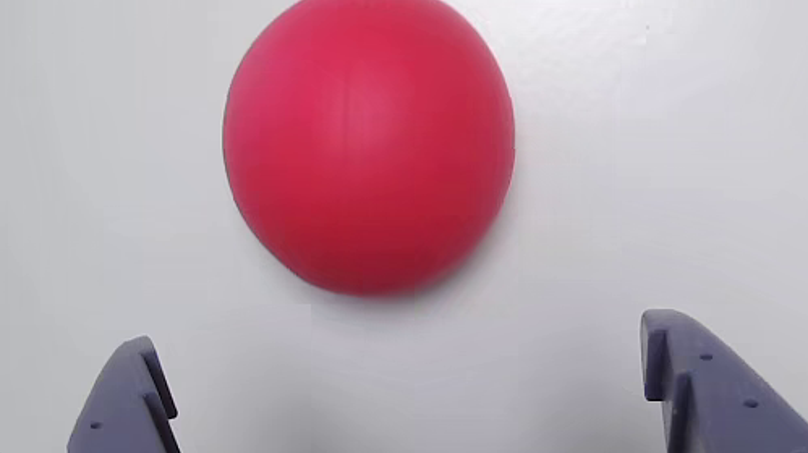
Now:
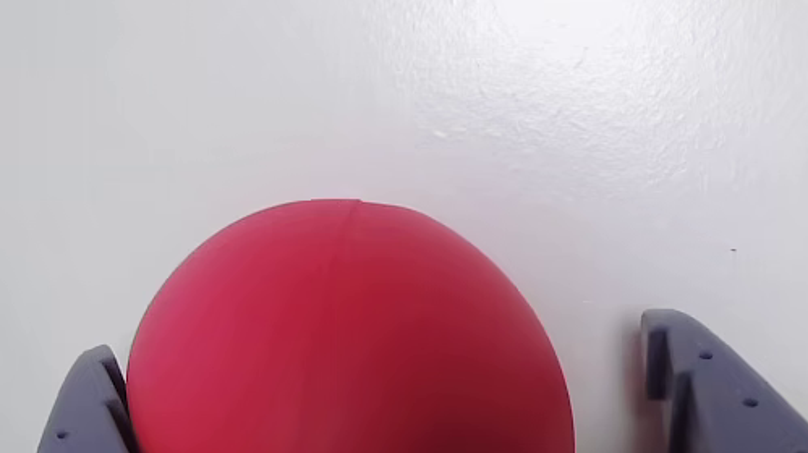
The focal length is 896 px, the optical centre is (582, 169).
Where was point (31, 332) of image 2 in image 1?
[155, 148]
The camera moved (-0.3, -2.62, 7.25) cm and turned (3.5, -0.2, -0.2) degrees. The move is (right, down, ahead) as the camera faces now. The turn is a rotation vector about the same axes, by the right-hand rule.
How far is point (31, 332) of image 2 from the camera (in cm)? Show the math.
Same point in image 1: (155, 148)
Lens distortion: too large to triangulate
Depth by eye ≈ 14.5 cm
